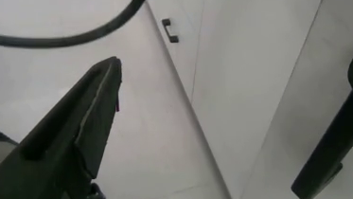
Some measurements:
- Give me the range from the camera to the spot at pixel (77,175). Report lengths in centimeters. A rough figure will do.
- About 9 centimeters from the camera.
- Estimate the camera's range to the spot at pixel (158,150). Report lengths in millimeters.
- 877 millimeters, roughly.
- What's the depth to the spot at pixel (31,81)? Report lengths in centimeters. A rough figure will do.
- Close to 104 centimeters.
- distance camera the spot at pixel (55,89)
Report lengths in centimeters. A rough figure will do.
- That's 102 centimeters.
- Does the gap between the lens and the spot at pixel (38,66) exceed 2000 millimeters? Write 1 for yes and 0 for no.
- 0
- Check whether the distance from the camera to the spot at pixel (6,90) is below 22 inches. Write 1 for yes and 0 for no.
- 0
